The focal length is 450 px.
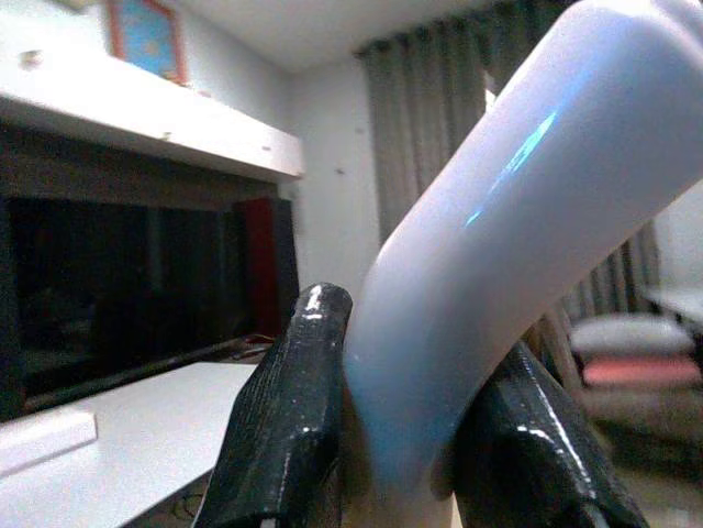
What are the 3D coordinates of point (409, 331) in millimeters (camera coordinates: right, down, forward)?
(8, 10, 61)

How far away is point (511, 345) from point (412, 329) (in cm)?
1.4

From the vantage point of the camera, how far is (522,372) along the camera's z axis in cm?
6.3

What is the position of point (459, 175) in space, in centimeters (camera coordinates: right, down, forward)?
(1.5, -1.1, 6.1)

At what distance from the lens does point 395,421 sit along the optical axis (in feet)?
0.208

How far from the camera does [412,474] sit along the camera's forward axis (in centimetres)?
6.6

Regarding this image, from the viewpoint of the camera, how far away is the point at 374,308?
6.4 centimetres

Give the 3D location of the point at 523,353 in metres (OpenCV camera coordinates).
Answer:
(0.026, 0.014, 0.067)

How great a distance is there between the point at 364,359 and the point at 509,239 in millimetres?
26

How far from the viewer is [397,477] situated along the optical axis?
66mm

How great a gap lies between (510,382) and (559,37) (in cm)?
4.7

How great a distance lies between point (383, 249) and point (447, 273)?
13mm

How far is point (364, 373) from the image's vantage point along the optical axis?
0.064 m

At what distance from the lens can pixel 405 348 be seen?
6.1 centimetres

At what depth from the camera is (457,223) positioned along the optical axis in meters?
0.058

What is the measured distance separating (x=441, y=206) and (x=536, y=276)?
0.016 metres

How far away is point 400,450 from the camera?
0.211ft
